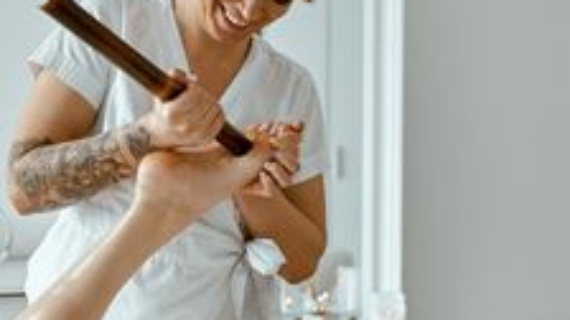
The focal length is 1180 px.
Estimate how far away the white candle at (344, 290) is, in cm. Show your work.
Edge pixels: (346, 265), (346, 313)
Physical size ≈ 10.2 cm
Size in the image = 313 − 265 = 48 px
Distance from the camera = focal length × physical size / size in the image = 1180 × 10.2 / 48 = 250.8 cm
